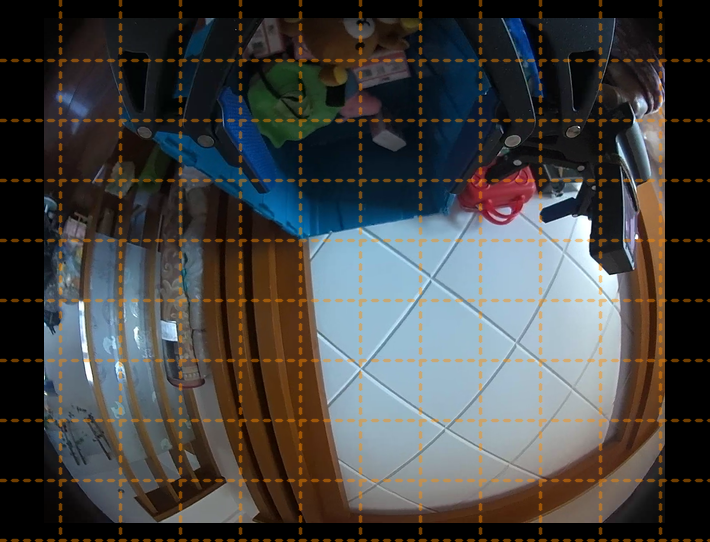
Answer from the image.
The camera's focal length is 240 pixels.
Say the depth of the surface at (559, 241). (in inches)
28.4 inches.
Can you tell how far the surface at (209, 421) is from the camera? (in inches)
36.4 inches.
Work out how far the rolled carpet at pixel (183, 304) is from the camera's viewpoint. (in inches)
34.5 inches.
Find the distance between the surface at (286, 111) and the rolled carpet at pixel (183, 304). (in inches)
38.1 inches.
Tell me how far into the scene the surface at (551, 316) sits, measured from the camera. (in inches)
26.9 inches.
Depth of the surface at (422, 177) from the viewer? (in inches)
24.0 inches.
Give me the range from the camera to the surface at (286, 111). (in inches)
16.1 inches.
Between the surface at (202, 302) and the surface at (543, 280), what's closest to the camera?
The surface at (543, 280).
